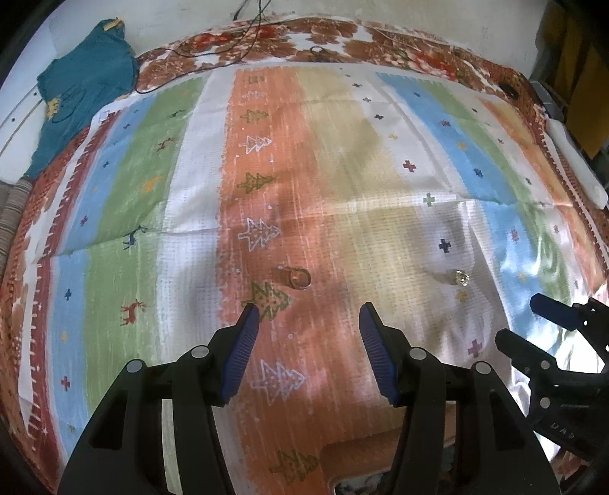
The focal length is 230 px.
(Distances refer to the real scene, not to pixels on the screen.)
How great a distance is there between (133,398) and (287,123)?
33.8cm

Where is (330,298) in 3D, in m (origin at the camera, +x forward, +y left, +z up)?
(0.201, -0.019, -0.041)

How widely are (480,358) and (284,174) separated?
29.2 cm

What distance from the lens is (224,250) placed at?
21.3 centimetres

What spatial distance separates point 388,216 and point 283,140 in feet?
0.540

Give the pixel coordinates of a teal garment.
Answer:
(84, 88)

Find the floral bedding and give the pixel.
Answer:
(343, 42)

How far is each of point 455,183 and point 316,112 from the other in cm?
22.6

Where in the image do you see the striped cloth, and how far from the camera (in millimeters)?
(343, 183), 251 millimeters

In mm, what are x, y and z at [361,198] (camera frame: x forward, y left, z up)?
(242, -56, 57)

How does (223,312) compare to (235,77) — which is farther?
(235,77)

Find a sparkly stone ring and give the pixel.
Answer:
(459, 277)

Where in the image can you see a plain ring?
(301,277)

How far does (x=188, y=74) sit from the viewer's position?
1.275 feet

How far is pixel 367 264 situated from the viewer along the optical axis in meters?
0.214

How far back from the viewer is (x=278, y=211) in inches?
9.23

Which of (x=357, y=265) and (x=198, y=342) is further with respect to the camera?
(x=357, y=265)

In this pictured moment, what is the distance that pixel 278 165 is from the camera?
26.2cm

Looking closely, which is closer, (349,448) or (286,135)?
(349,448)

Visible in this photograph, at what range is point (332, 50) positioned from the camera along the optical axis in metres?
0.447

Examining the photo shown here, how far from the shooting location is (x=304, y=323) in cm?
19.0

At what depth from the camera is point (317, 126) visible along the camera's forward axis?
11.63 inches
